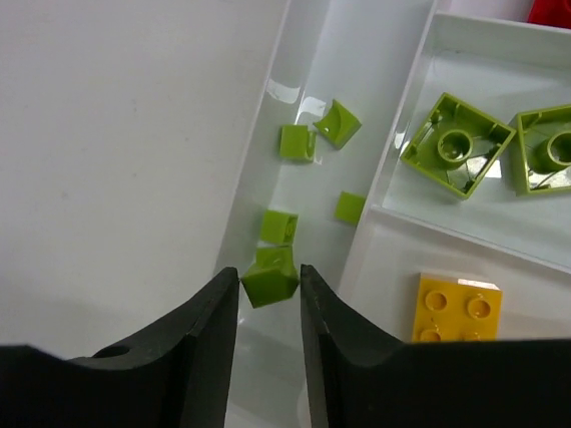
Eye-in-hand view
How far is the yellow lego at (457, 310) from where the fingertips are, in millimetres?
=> 78 millimetres.
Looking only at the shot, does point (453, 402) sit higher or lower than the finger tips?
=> Lower.
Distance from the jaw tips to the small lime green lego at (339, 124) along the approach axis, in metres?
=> 0.079 metres.
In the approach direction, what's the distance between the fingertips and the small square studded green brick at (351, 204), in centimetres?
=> 4.3 centimetres.
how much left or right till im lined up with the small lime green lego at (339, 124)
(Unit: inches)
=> 1.3 inches right.
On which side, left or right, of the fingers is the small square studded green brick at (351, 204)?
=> Right.
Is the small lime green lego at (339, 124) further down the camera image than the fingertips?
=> No.
